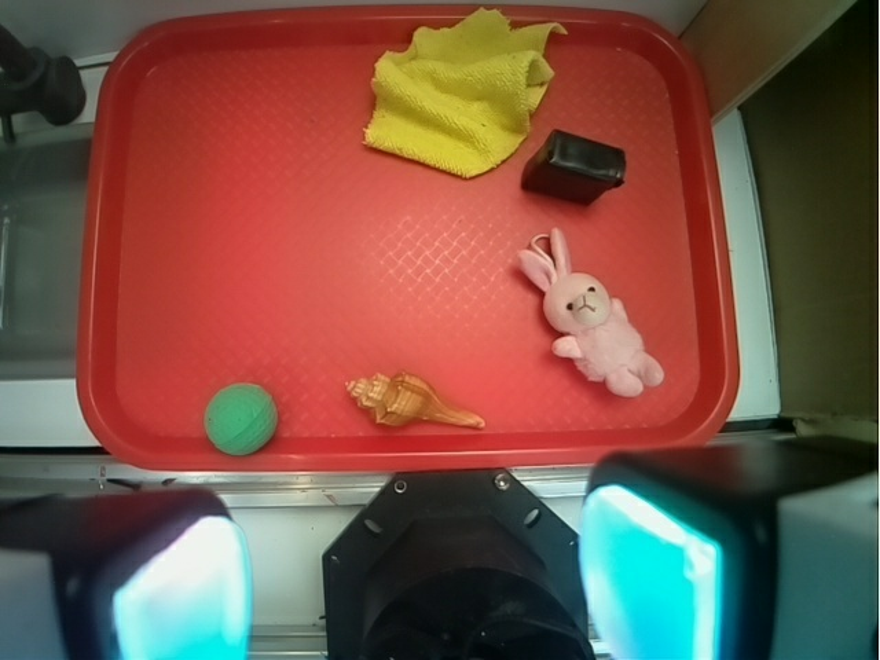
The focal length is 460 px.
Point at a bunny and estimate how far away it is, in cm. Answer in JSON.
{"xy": [602, 344], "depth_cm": 26.1}
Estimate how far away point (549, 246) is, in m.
0.298
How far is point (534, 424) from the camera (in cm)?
29.1
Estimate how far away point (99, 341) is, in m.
0.280
